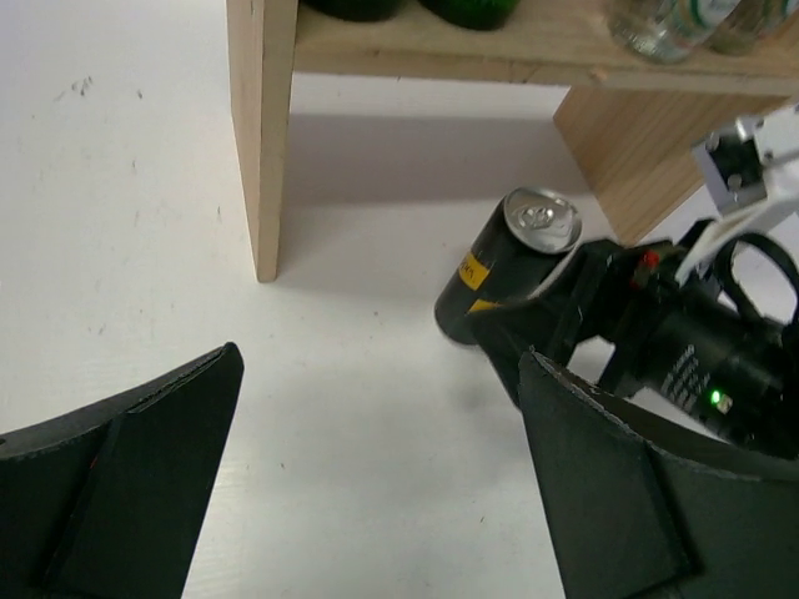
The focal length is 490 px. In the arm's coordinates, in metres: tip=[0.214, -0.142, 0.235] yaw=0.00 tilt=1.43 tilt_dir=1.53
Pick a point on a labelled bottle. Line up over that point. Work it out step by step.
Labelled bottle: pixel (662, 30)
Going straight down, the gripper lands at: (298, 488)
Gap right in the picture ~ 0.162 m
Gap up in the picture ~ 0.228 m
Picture right, in the arm's axes = (cos(yaw), sin(yaw)) = (cos(0.00), sin(0.00)) = (1.000, 0.000)
Picture up, in the arm's axes = (-sin(yaw), cos(yaw)) = (0.000, 1.000)
Move = gap right * picture right + gap up * picture up = 0.162 * (1.000, 0.000) + 0.228 * (0.000, 1.000) = (0.162, 0.228) m
Goal = tip + move = (0.214, -0.142) + (0.162, 0.228) = (0.376, 0.086) m
Distance to move = sqrt(0.162**2 + 0.228**2) = 0.280 m
Lined up already (within 0.02 m)? 0.280 >= 0.02, so no
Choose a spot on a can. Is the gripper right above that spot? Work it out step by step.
Can: pixel (533, 227)
Going straight down, the gripper lands at: (298, 488)
Gap right in the picture ~ 0.112 m
Gap up in the picture ~ 0.135 m
Picture right, in the arm's axes = (cos(yaw), sin(yaw)) = (cos(0.00), sin(0.00)) = (1.000, 0.000)
Picture up, in the arm's axes = (-sin(yaw), cos(yaw)) = (0.000, 1.000)
Move = gap right * picture right + gap up * picture up = 0.112 * (1.000, 0.000) + 0.135 * (0.000, 1.000) = (0.112, 0.135) m
Goal = tip + move = (0.214, -0.142) + (0.112, 0.135) = (0.326, -0.007) m
Distance to move = sqrt(0.112**2 + 0.135**2) = 0.175 m
Lined up (within 0.02 m)? 0.175 >= 0.02, so no
